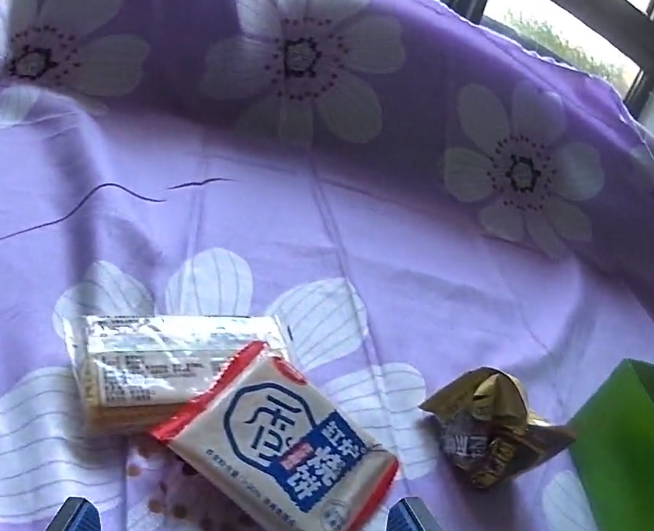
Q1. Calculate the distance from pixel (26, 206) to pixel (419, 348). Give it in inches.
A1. 11 inches.

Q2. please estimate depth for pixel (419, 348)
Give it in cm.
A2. 30 centimeters.

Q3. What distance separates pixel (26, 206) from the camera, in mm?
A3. 274 millimeters.

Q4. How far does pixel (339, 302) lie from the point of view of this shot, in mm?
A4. 303 millimeters.

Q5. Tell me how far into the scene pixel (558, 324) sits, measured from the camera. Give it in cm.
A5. 38 centimeters.

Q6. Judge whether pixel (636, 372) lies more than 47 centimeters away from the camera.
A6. No.

